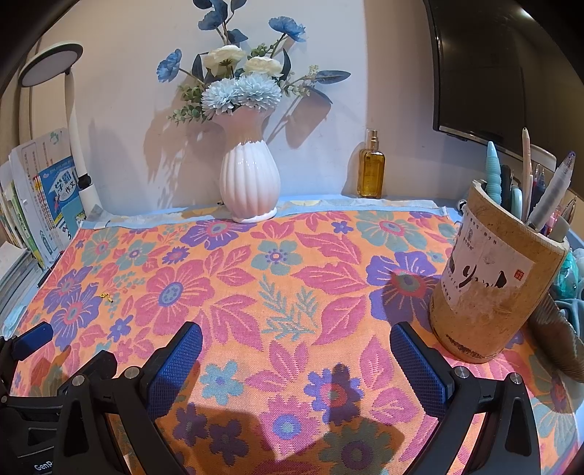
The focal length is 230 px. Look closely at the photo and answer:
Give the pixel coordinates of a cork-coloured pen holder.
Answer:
(489, 289)

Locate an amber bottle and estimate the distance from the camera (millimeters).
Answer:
(371, 166), 368 millimeters

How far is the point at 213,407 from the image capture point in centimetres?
12.2

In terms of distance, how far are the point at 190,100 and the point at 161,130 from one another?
0.318 ft

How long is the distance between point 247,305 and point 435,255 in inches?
9.04

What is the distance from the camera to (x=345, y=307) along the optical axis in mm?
192

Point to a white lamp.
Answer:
[73,121]

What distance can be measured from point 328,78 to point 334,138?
0.116 meters

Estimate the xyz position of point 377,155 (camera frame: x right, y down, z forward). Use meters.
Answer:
(0.147, -0.187, 0.349)

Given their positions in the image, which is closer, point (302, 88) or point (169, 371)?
point (169, 371)

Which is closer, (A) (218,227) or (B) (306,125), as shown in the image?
(A) (218,227)

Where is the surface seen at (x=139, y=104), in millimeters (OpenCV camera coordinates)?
(-314, -315, 288)

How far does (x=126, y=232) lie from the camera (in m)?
0.328

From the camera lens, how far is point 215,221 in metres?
0.337

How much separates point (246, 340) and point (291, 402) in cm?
6.3

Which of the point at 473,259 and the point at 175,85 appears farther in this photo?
the point at 175,85

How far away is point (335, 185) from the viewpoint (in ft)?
1.382

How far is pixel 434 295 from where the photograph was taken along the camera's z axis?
17.1 cm

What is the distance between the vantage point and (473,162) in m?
0.366

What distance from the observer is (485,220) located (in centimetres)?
9.9
